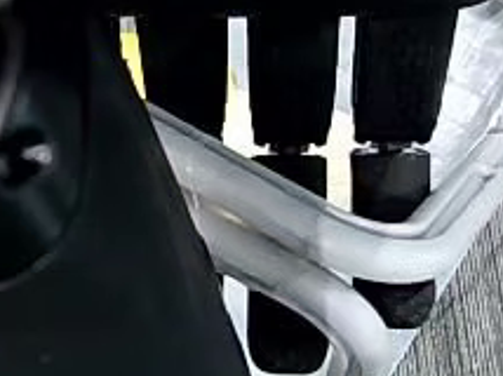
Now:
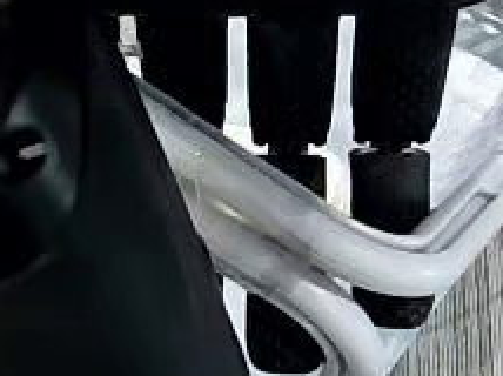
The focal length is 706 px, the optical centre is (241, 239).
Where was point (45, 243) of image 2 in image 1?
on the gripper
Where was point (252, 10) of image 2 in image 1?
on the gripper
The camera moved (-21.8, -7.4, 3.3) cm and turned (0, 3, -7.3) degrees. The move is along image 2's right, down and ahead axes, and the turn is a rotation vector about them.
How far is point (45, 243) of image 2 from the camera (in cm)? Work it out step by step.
In image 1: it moves with the camera, so can't triangulate
Depth ≈ 5.5 cm
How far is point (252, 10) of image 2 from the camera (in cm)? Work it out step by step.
In image 1: it moves with the camera, so can't triangulate
Depth ≈ 7.2 cm
